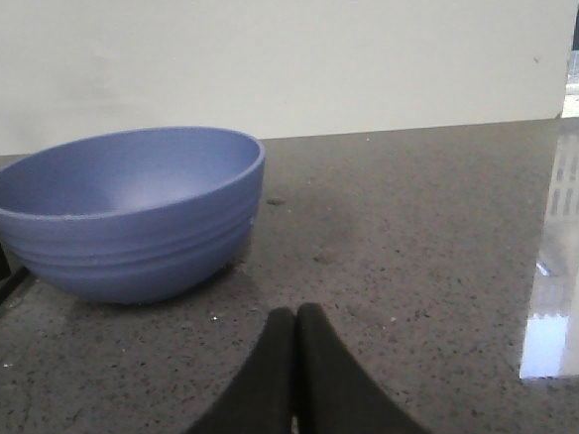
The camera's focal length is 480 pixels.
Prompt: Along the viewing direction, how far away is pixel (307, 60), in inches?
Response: 22

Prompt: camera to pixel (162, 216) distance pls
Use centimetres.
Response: 21

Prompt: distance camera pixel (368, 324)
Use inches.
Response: 9

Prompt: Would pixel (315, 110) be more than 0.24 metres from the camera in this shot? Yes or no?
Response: yes

